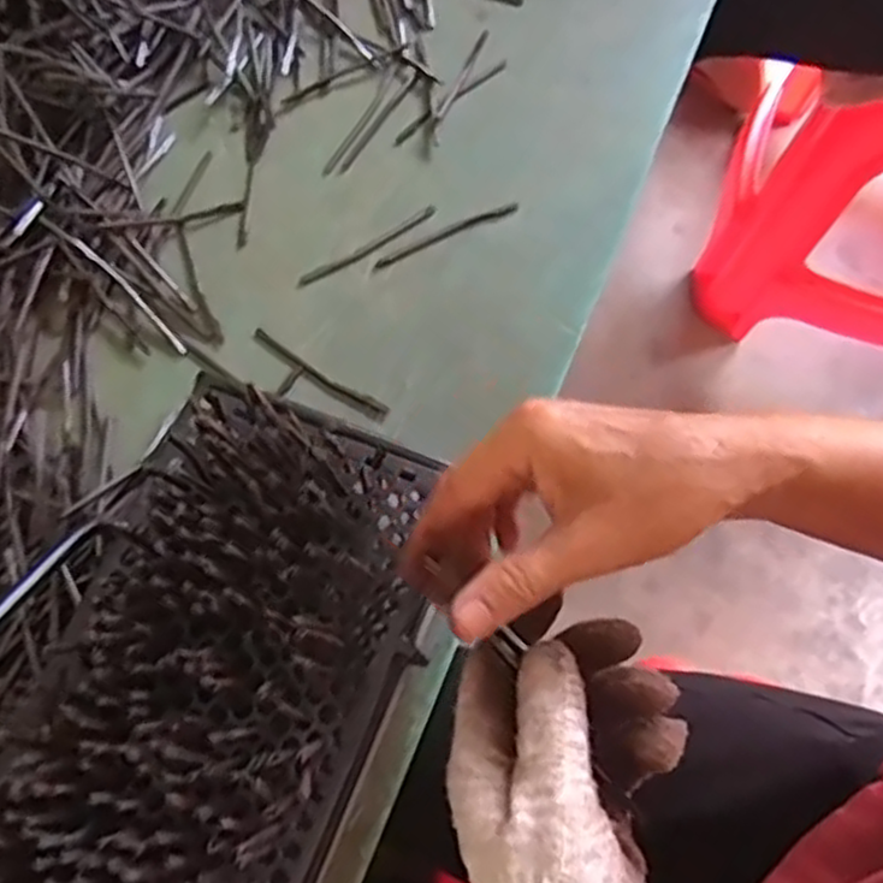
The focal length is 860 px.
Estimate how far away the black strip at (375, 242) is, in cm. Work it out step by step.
Endpoints: (297, 286), (435, 210)
True size: about 9.9 cm
Size in pixels = sqrt((435 - 297)^2 + (286 - 210)^2) = 158 px
Distance from the camera = focal length * true size / size in pixels = 860 * 9.9 / 158 = 53.9 cm
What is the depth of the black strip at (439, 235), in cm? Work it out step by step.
Endpoints: (374, 265), (518, 204)
True size: about 9.7 cm
Size in pixels = sqrt((518 - 374)^2 + (265 - 204)^2) = 156 px
Distance from the camera = focal length * true size / size in pixels = 860 * 9.7 / 156 = 53.5 cm
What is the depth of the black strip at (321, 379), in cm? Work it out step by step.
Endpoints: (253, 334), (385, 416)
True size: about 9.1 cm
Size in pixels = sqrt((385 - 253)^2 + (416 - 334)^2) = 155 px
Distance from the camera = focal length * true size / size in pixels = 860 * 9.1 / 155 = 50.5 cm
